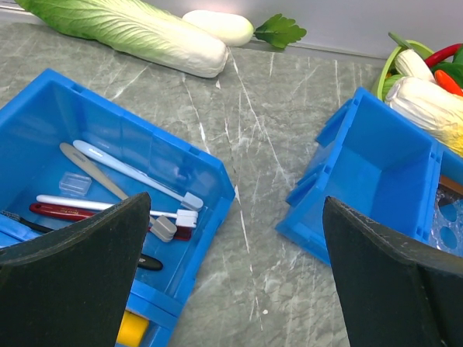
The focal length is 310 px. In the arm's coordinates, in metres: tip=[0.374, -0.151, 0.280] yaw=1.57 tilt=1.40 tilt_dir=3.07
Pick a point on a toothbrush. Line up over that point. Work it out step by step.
Toothbrush: pixel (190, 201)
Spot straight below the gripper: (169, 279)
Gap right in the image ≈ 0.012 m
Gap up in the image ≈ 0.093 m
Image right, in the arm's axes = (cos(yaw), sin(yaw)) = (cos(1.57), sin(1.57)) = (0.001, 1.000)
Image up, in the arm's axes = (-sin(yaw), cos(yaw)) = (-1.000, 0.001)
Move = gap right × image right + gap up × image up = 0.012 × (0.001, 1.000) + 0.093 × (-1.000, 0.001) = (-0.093, 0.012) m
Target = tip + move = (0.374, -0.151) + (-0.093, 0.012) = (0.281, -0.139) m
Distance to move = √((-0.093)² + 0.012²) = 0.094 m
Lined up to begin with (within 0.02 m)? 0.094 ≥ 0.02, so no
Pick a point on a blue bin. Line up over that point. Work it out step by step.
Blue bin: pixel (54, 110)
Spot straight below the gripper: (169, 279)
Gap right in the image ≈ -0.155 m
Gap up in the image ≈ 0.156 m
Image right, in the arm's axes = (cos(yaw), sin(yaw)) = (cos(1.57), sin(1.57)) = (0.001, 1.000)
Image up, in the arm's axes = (-sin(yaw), cos(yaw)) = (-1.000, 0.001)
Move = gap right × image right + gap up × image up = -0.155 × (0.001, 1.000) + 0.156 × (-1.000, 0.001) = (-0.156, -0.155) m
Target = tip + move = (0.374, -0.151) + (-0.156, -0.155) = (0.218, -0.306) m
Distance to move = √((-0.156)² + (-0.155)²) = 0.220 m
Lined up to begin with (within 0.02 m)? 0.220 ≥ 0.02, so no
